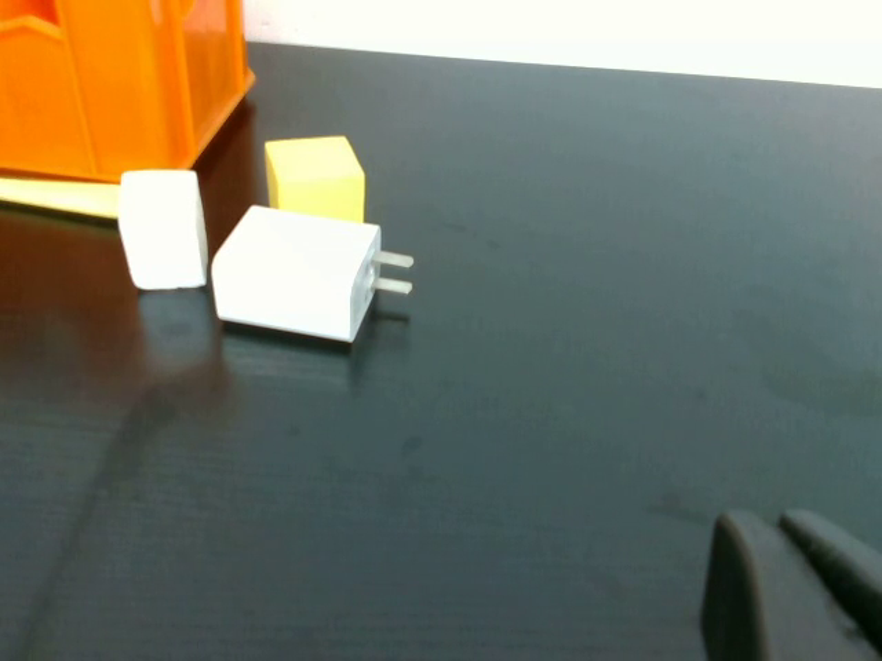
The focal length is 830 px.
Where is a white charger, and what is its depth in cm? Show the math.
Position in the image: (290, 271)
Endpoints: (213, 259), (409, 291)
Size in pixels = sqrt((409 - 213)^2 + (291 - 259)^2) = 199 px
Physical size: about 9.4 cm
Distance from the camera = focal length * physical size / size in pixels = 830 * 9.4 / 199 = 39.2 cm
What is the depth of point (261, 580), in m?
0.289
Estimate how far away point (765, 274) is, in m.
0.457
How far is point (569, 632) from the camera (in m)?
0.285
